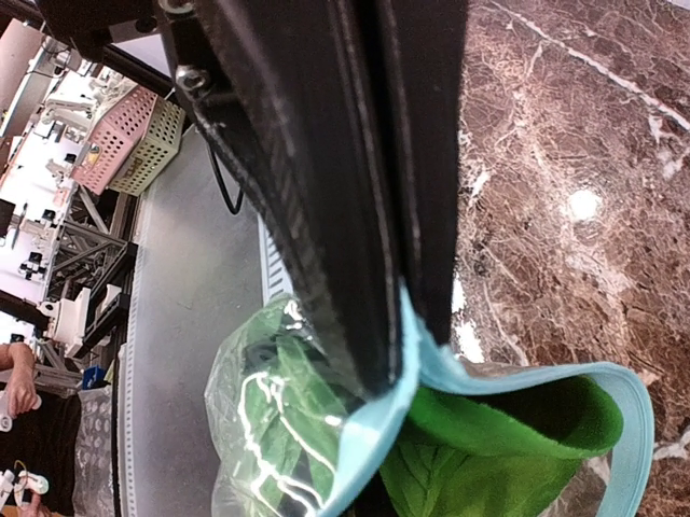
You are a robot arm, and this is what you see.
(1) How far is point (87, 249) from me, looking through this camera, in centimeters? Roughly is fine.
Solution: 298 centimeters
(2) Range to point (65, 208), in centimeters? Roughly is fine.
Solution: 283 centimeters
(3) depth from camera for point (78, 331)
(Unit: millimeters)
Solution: 711 millimeters
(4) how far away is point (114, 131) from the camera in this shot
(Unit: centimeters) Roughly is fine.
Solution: 55 centimeters
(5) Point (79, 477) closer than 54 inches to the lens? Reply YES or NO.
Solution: YES
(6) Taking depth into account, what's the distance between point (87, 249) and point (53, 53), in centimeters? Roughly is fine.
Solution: 295 centimeters
